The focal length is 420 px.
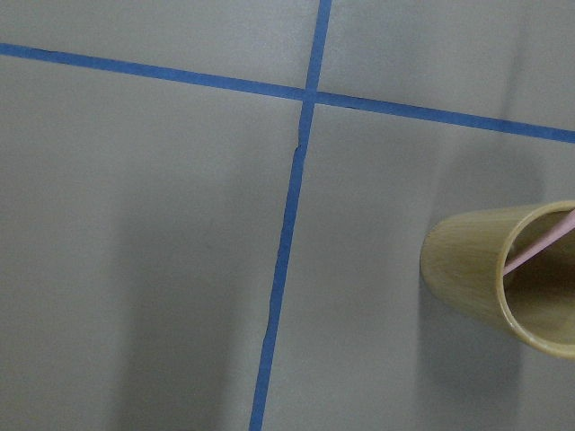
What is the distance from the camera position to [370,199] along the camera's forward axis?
1.142 ft

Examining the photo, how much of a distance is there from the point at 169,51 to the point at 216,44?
4.1 cm

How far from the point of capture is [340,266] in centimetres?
34.7

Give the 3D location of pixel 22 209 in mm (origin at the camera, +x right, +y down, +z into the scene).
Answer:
(-224, -4, 350)

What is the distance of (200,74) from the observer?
35.2 cm

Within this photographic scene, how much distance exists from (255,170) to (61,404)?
0.254m

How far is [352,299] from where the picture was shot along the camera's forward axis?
346 mm

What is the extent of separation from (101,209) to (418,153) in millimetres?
271

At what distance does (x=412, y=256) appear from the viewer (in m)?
0.347

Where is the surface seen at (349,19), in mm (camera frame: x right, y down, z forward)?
(52, -166, 352)

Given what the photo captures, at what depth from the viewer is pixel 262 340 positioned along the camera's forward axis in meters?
0.346

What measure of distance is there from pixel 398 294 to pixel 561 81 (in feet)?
0.745

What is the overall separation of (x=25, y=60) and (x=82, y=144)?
88 millimetres

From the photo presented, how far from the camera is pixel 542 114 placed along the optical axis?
349 millimetres

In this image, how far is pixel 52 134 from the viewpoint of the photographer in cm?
35.2

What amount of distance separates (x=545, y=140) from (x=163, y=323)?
0.355 m

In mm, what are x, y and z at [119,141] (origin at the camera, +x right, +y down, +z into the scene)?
(-143, -62, 351)

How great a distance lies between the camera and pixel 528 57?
0.350m
